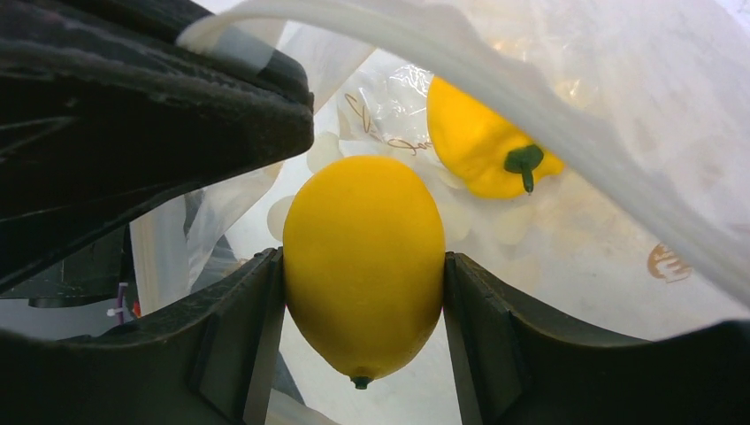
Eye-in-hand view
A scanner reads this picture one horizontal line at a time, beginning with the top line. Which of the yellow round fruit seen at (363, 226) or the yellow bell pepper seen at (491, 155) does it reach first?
the yellow bell pepper
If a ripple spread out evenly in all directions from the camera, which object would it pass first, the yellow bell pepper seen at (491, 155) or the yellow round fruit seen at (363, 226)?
the yellow round fruit
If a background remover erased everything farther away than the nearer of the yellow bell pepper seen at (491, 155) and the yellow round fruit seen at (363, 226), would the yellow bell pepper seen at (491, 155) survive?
no
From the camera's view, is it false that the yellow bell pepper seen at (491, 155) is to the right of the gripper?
no
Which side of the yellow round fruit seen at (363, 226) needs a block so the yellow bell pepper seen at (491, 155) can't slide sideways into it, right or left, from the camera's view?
right
